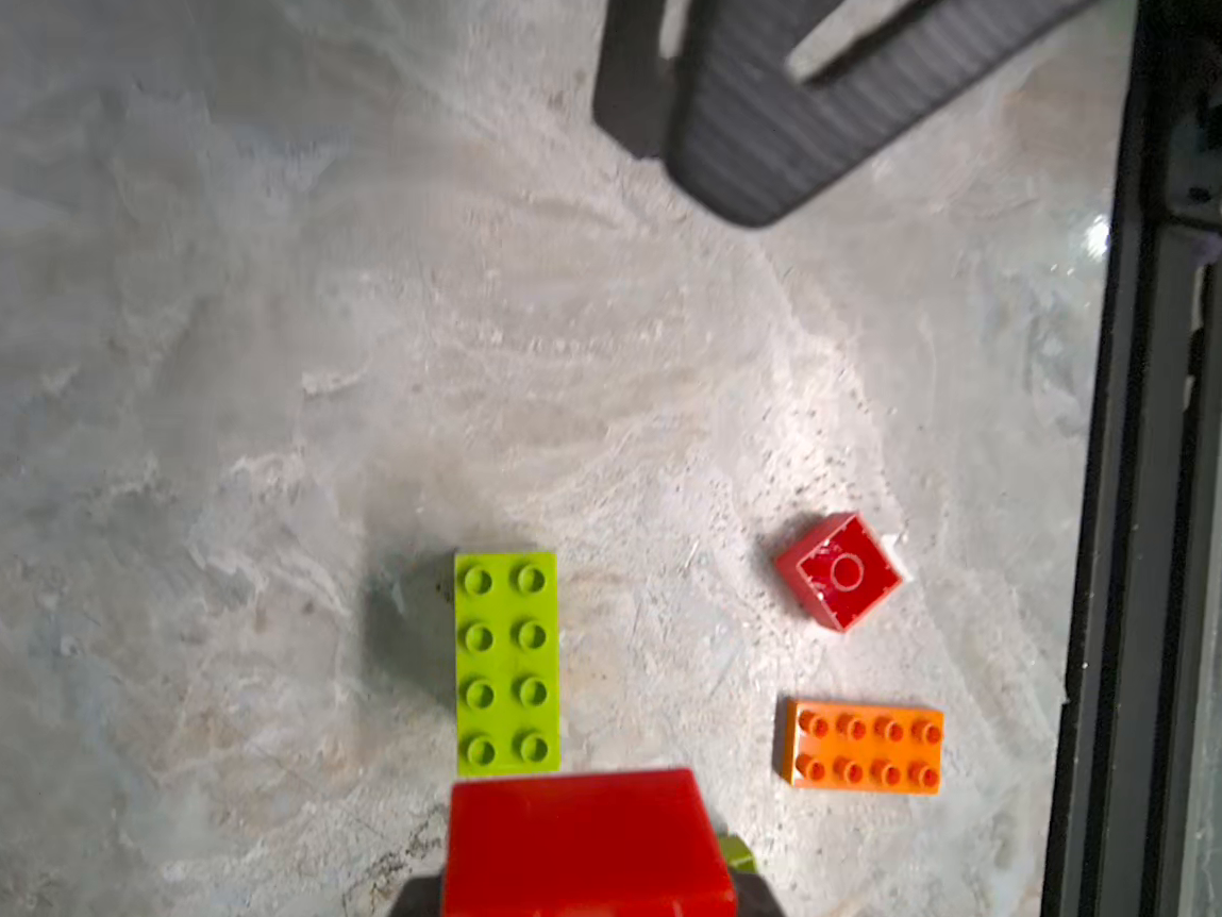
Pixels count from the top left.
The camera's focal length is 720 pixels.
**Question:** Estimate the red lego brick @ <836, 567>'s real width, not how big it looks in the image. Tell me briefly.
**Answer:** Around 37 millimetres, I'd say.

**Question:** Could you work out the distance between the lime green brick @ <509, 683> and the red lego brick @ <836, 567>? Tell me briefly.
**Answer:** About 140 millimetres, straight-line.

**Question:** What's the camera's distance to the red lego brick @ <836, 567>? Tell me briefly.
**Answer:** Approximately 282 millimetres.

